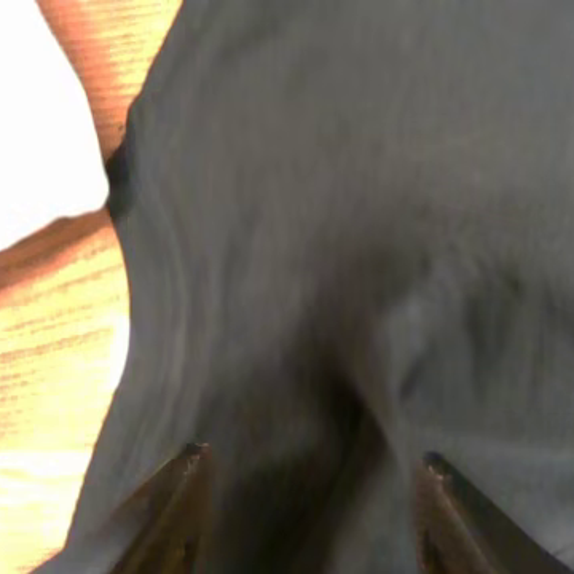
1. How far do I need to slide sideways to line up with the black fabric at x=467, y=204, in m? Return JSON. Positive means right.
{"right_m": 0.061}
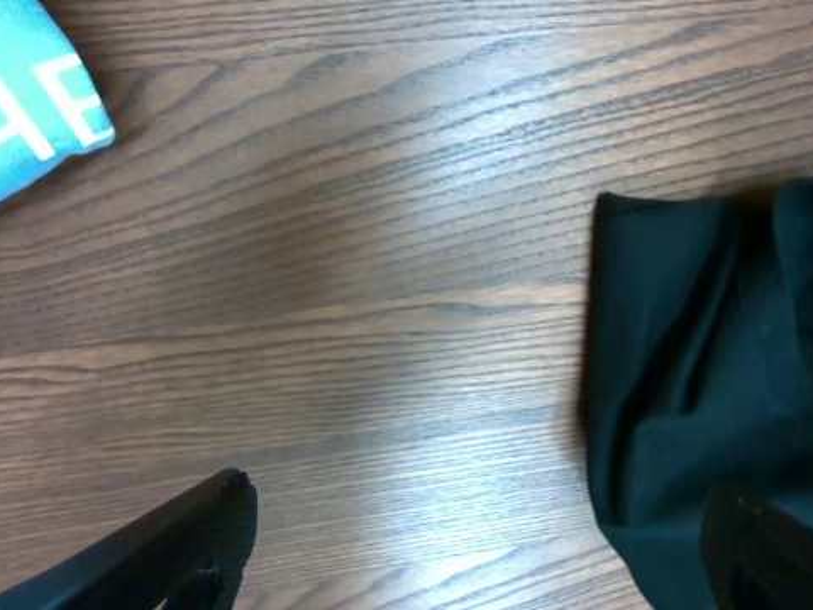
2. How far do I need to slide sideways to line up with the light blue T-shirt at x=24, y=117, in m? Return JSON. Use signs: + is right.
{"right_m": -0.157}
